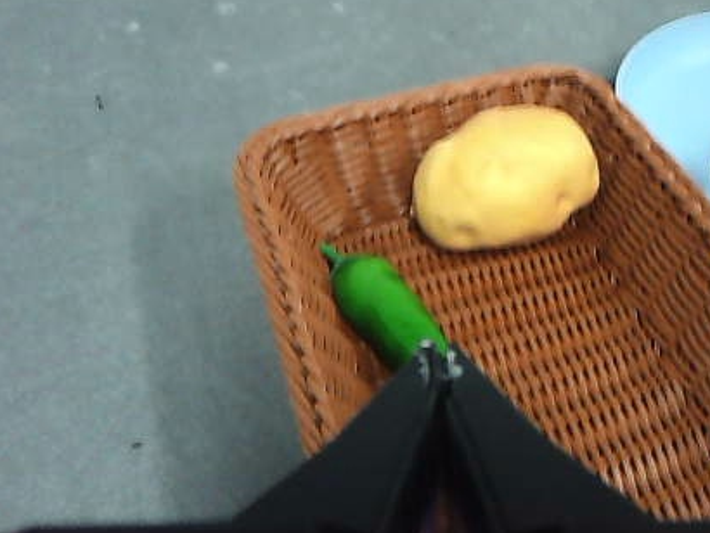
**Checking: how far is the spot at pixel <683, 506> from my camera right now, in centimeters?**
30.2 cm, roughly.

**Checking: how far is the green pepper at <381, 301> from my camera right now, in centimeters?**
33.6 cm, roughly.

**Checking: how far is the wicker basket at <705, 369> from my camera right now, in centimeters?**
32.2 cm, roughly.

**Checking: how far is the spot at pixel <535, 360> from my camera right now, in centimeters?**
34.5 cm, roughly.

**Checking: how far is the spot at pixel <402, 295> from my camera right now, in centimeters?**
33.6 cm, roughly.

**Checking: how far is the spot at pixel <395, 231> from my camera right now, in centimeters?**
40.7 cm, roughly.

